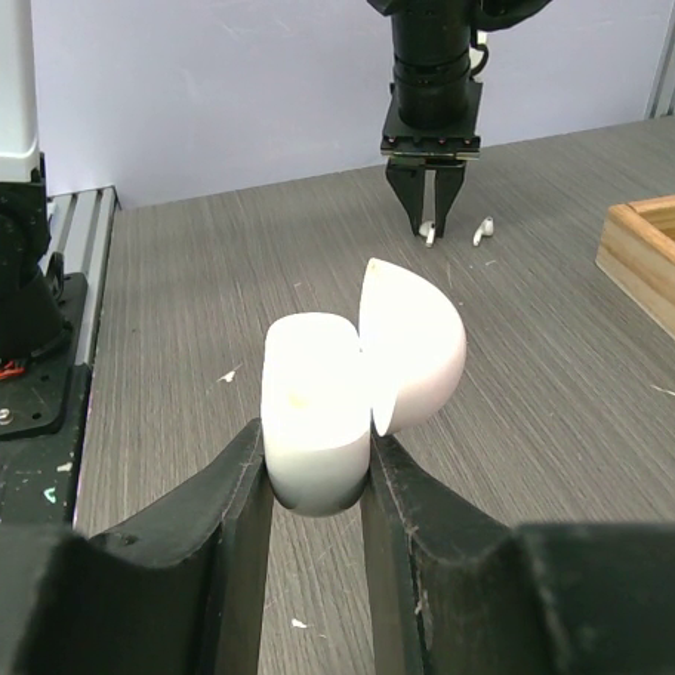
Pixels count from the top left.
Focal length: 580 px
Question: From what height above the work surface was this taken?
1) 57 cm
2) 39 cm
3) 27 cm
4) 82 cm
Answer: 3) 27 cm

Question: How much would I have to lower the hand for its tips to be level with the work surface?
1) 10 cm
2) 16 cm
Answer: 2) 16 cm

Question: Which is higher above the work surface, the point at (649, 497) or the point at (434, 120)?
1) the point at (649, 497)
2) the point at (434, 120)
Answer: 2) the point at (434, 120)

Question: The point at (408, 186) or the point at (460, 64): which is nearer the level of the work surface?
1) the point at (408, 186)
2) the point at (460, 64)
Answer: 1) the point at (408, 186)

